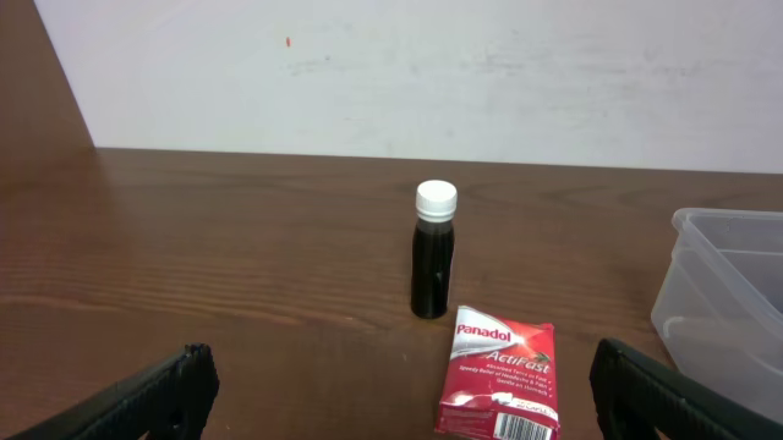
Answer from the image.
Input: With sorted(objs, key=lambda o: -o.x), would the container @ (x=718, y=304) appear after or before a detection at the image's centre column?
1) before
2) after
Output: 1) before
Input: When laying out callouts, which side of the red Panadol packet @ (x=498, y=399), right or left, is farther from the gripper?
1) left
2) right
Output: 2) right
